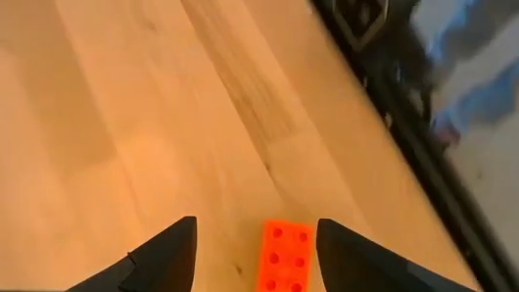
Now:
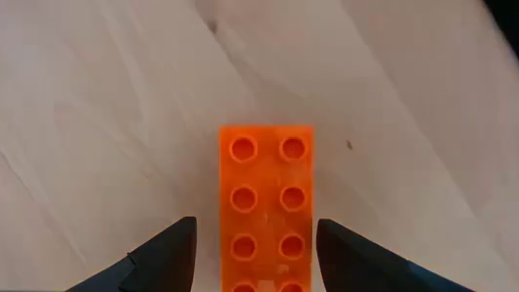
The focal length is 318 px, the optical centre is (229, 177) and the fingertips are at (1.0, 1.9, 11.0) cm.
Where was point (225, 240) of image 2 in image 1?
[261, 280]
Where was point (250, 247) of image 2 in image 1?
[273, 285]
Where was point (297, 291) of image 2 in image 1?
out of view
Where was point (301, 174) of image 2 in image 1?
[304, 251]
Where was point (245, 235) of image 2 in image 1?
[272, 279]
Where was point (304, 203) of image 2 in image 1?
[304, 266]
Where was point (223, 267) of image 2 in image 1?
out of view
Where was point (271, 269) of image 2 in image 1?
out of view
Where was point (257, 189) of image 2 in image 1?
[281, 255]
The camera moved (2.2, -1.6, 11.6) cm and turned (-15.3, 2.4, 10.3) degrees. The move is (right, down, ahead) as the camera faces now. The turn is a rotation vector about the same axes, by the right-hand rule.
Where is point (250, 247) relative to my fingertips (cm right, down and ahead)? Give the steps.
Match in image 1: (273, 285)
Lens distortion: small
With the camera's turn undone = (273, 285) rotated by (15.3, -2.4, -10.3) degrees = (268, 189)
Disparity in y = 189 − 247 = -58 px
Pixels from centre = 189 − 177 = 12 px
Depth = (focal length × move down − pixels from centre × move ahead) ÷ disparity = (318 × (-1.6) − 12 × 11.6) ÷ (-58) = (-508.8 − 139.2) ÷ (-58) = -648 ÷ (-58) = 11.2 cm
Right of the camera = (x − centre x) × depth ÷ focal length = (250 − 229) × 11.2 ÷ 318 = 0.7 cm
Down from the camera = (y − centre y) × depth ÷ focal length = (247 − 177) × 11.2 ÷ 318 = 2.5 cm
From the fingertips = (right, down, depth) − fingertips = (0.7, 2.5, 11.2) − (1.0, 1.9, 11.0) = (-0.3, 0.6, 0.2) cm
Between the fingers? yes
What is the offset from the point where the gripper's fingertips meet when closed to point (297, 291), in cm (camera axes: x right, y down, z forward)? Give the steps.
Match in image 1: out of view, so can't triangulate
Estimated depth ≈ 10.5 cm
Right of the camera = (x − centre x) × depth ÷ focal length = (297 − 229) × 10.5 ÷ 318 = 2.2 cm
Down from the camera = (y − centre y) × depth ÷ focal length = (291 − 177) × 10.5 ÷ 318 = 3.8 cm
From the fingertips = (right, down, depth) − fingertips = (2.2, 3.8, 10.5) − (1.0, 1.9, 11.0) = (1.2, 1.9, -0.5) cm
Between the fingers? maybe
